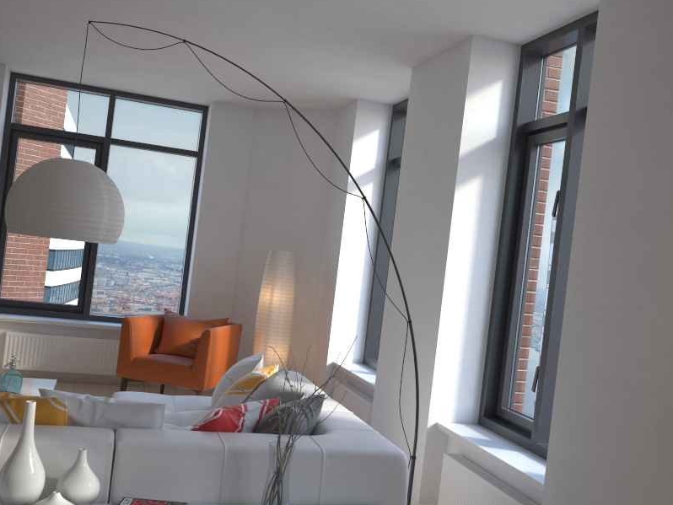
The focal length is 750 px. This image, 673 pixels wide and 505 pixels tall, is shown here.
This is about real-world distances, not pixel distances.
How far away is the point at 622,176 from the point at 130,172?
237 inches

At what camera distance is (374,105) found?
22.4ft

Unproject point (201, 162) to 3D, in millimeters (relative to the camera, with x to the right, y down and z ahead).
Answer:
(-1440, -967, 8074)

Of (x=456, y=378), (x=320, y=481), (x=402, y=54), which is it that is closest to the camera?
(x=320, y=481)

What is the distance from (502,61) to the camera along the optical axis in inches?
183

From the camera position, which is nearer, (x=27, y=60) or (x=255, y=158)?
(x=27, y=60)

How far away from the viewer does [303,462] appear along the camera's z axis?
3.10 metres

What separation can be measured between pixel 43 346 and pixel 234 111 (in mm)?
3022

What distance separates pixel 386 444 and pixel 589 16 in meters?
2.51

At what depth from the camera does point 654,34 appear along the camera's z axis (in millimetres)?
2953

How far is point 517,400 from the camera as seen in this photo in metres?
4.48

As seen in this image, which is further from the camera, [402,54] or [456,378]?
[402,54]

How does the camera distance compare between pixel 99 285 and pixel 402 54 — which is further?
pixel 99 285

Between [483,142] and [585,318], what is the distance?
1757 mm

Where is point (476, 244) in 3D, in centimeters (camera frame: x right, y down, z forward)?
(87, -5, 463)

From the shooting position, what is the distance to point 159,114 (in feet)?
26.5

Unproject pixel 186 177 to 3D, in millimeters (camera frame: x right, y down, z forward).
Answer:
(-1621, -813, 8168)

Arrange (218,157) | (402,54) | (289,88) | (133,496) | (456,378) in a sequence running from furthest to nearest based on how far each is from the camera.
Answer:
(218,157) → (289,88) → (402,54) → (456,378) → (133,496)

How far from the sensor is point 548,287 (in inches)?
160

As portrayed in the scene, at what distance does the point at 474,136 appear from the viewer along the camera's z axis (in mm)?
4605

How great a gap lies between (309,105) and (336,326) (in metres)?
2.22

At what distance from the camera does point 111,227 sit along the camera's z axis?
397cm

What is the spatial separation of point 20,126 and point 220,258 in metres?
2.39
